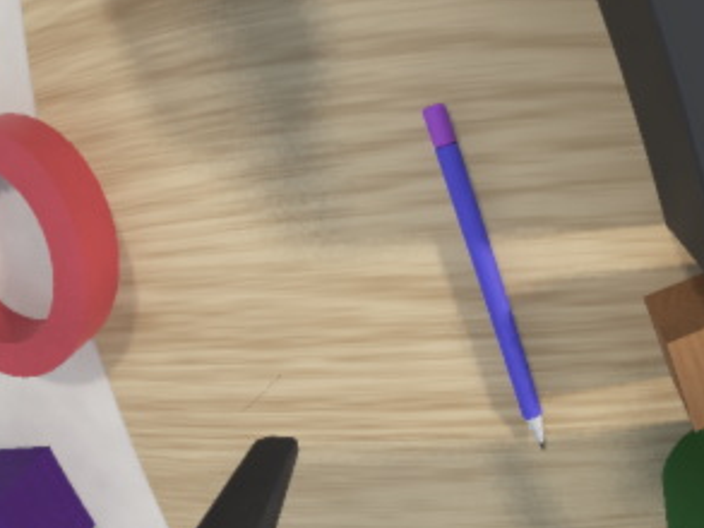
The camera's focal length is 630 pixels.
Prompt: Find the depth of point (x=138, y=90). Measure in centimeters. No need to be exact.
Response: Its depth is about 22 centimeters.

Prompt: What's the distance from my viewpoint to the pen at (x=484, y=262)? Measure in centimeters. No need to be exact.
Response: It's roughly 20 centimeters from the lens.

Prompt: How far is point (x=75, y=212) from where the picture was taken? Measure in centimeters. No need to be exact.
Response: Depth: 22 centimeters.

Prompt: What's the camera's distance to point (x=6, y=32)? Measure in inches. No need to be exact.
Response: Close to 9 inches.

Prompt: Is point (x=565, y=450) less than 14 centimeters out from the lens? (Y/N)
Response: N.

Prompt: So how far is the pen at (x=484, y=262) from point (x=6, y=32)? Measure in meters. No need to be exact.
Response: About 0.21 meters, straight-line.

